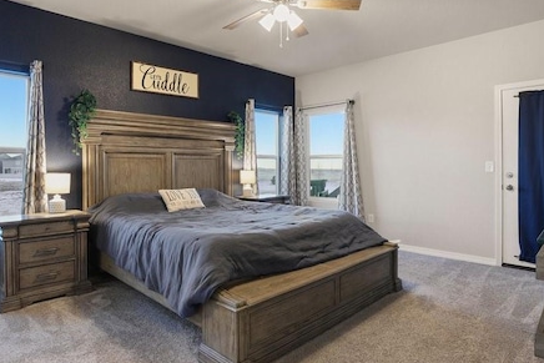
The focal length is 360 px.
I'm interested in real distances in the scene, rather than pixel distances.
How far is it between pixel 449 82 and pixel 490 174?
4.05 ft

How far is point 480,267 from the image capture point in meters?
4.36

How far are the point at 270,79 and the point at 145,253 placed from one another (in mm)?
4027

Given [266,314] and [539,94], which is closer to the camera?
[266,314]

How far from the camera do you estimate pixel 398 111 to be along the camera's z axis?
5.18m

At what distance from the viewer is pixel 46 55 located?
3.52 meters

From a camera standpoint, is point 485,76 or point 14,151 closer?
point 14,151

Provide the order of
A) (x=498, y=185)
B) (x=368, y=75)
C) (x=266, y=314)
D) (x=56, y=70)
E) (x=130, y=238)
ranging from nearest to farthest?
(x=266, y=314) < (x=130, y=238) < (x=56, y=70) < (x=498, y=185) < (x=368, y=75)

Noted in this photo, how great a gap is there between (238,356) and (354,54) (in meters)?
4.34

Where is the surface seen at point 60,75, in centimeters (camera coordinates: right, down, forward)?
(-223, -112, 364)

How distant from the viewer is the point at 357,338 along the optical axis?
258cm

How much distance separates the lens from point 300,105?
630cm

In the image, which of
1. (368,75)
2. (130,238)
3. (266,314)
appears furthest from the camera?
(368,75)

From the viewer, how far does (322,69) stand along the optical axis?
5.87 meters

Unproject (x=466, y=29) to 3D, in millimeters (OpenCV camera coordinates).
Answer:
(2210, -1754, 4264)

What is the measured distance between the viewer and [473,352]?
2.44 metres

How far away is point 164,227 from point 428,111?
3.81 meters

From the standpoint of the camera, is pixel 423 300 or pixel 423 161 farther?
pixel 423 161

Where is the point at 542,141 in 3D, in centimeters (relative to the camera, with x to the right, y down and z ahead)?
(289, -44, 408)

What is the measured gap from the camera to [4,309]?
2.86 m

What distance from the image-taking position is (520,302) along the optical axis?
329 centimetres

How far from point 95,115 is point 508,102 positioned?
464cm

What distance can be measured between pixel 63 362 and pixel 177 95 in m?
3.37
